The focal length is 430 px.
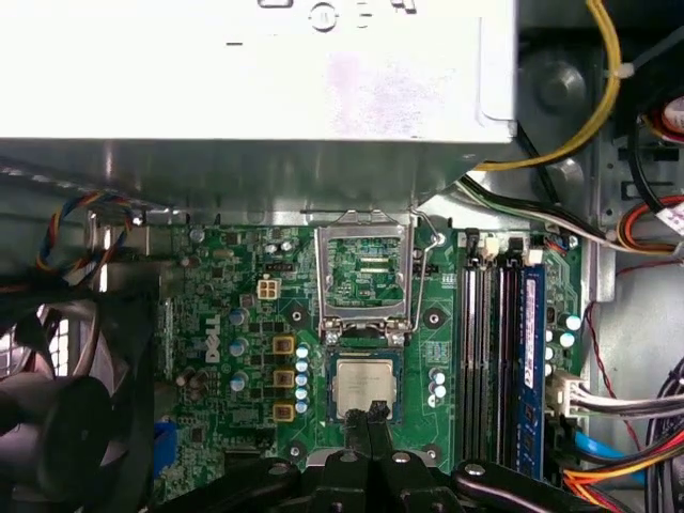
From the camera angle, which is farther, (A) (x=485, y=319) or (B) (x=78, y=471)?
(A) (x=485, y=319)

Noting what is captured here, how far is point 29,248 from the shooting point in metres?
0.152

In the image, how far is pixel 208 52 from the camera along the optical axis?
9.1 centimetres

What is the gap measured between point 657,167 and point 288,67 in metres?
0.235

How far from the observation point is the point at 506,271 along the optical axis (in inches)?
8.79

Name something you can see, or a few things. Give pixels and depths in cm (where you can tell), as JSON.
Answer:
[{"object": "cpu", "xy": [367, 386], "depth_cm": 22.7}, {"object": "yellow cable", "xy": [605, 96]}, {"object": "pale metal box", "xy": [255, 76], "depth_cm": 9.1}, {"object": "green motherboard", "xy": [245, 277], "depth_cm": 23.3}]

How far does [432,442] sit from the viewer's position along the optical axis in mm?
232

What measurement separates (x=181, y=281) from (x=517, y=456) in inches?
7.98

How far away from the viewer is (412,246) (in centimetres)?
20.8

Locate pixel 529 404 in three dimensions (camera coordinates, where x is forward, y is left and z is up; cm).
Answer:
(21.0, -9.4, -7.1)

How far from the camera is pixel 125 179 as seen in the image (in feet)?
0.469

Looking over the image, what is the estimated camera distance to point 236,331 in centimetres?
23.3

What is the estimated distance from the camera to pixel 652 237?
212 millimetres

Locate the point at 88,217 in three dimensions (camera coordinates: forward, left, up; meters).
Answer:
(0.191, 0.114, 0.020)

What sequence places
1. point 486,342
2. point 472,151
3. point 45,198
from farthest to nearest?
point 486,342 → point 45,198 → point 472,151

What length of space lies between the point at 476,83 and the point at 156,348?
0.700 ft

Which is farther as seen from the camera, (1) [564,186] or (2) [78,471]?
(1) [564,186]

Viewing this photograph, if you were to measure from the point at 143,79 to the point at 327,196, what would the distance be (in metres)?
0.094
